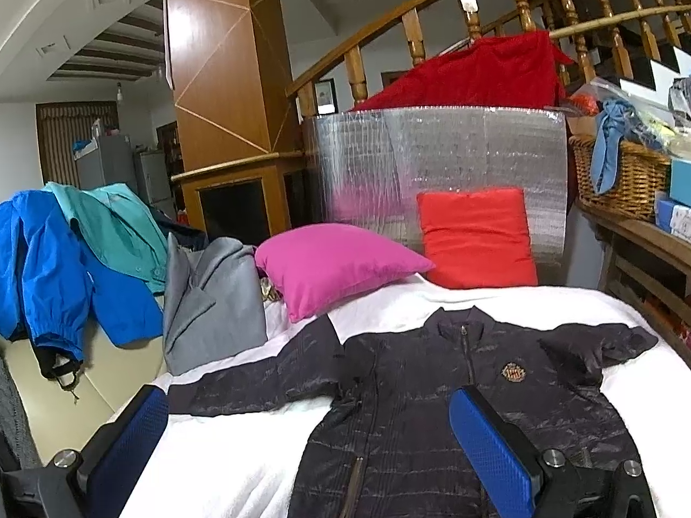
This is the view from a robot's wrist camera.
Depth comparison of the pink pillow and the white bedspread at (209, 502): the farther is the pink pillow.
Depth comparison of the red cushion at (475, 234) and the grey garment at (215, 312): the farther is the red cushion.
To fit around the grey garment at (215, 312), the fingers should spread 25 centimeters.
